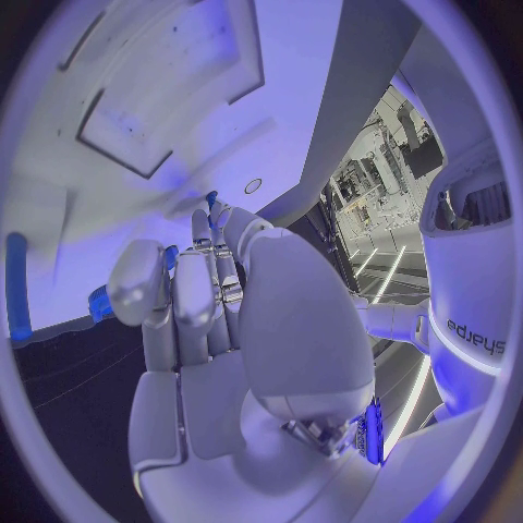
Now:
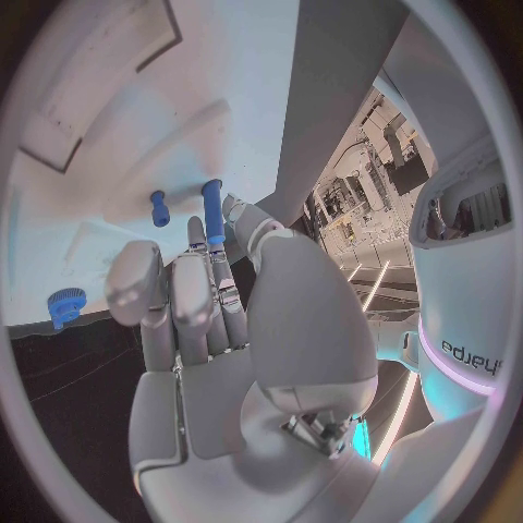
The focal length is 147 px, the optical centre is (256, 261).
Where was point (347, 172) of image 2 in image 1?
[361, 154]
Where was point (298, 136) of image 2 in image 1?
[321, 138]
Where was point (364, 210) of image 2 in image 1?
[379, 193]
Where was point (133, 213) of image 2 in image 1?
[185, 211]
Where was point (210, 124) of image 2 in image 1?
[258, 137]
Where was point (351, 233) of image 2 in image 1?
[366, 217]
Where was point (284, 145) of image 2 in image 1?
[310, 146]
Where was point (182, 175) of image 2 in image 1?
[231, 178]
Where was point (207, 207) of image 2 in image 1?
moved
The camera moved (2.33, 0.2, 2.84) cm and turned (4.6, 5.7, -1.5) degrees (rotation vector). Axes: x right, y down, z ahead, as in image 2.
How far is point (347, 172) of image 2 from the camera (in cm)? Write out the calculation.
Match in image 1: (361, 154)
Lens distortion: too large to triangulate
Depth ≈ 221.9 cm
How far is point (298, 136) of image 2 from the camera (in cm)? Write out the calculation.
Match in image 1: (321, 138)
Lens distortion: too large to triangulate
Depth ≈ 14.0 cm
